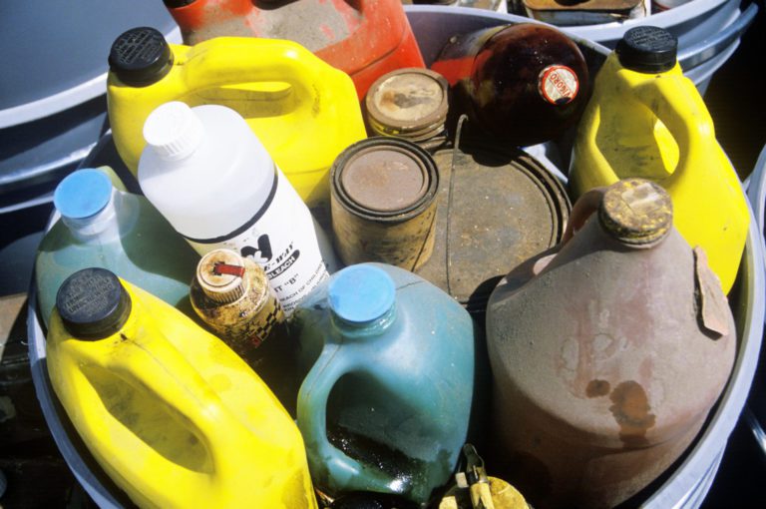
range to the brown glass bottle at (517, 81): 40.0 inches
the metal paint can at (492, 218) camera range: 41.6 inches
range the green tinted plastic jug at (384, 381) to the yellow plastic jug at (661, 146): 14.7 inches
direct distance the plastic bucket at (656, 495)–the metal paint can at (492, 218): 13.0 inches
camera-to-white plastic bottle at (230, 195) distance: 34.4 inches
